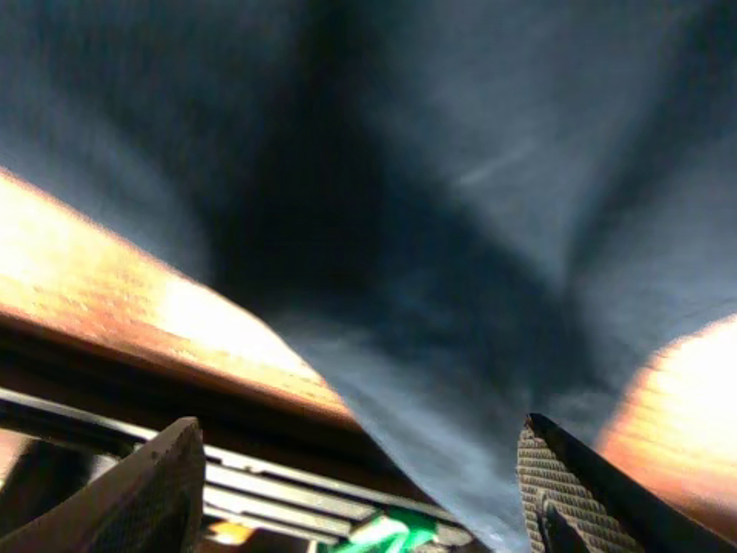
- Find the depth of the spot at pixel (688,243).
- The spot at pixel (688,243) sits about 11.0 cm away.
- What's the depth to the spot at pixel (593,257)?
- Roughly 11.9 cm from the viewpoint.
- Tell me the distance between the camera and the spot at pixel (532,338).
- It's 14.0 cm away.
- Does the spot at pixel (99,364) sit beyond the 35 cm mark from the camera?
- no
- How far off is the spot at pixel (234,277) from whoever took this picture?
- The spot at pixel (234,277) sits about 12.7 cm away.
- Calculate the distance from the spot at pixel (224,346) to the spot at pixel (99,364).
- My estimate is 4.8 cm.
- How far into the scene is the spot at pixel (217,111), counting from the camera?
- 10.0 cm.
